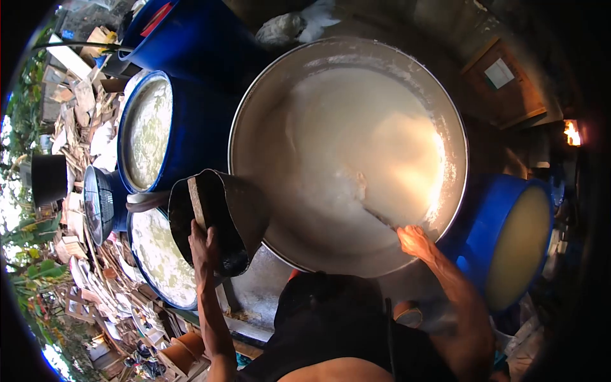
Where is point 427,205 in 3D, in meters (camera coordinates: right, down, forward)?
(0.527, 0.058, 0.629)

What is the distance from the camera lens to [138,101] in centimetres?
70.8

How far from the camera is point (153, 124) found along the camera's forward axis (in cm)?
66.1

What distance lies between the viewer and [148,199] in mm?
598

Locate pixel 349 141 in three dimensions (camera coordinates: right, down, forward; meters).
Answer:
(0.217, -0.190, 0.716)

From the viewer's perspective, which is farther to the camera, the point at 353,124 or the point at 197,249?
the point at 353,124

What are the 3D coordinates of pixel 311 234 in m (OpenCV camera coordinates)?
(0.067, 0.163, 0.711)

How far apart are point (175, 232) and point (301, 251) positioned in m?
0.42

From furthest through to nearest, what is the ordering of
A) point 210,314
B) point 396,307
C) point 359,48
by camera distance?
1. point 396,307
2. point 359,48
3. point 210,314

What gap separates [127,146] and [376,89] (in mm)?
1267

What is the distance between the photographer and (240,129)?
63.1 cm

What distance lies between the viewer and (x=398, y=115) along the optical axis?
643mm

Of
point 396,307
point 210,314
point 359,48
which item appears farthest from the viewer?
point 396,307

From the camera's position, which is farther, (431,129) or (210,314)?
(431,129)

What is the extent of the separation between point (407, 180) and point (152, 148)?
107.5 centimetres

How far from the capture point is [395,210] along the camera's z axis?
67.5 cm

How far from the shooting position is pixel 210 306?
1.223ft

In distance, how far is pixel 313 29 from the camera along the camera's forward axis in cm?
106.3

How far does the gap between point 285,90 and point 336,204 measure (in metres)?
0.49

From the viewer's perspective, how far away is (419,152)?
631mm

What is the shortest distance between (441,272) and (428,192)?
382 mm

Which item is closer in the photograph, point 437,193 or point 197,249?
point 197,249

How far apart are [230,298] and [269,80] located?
181.1 cm
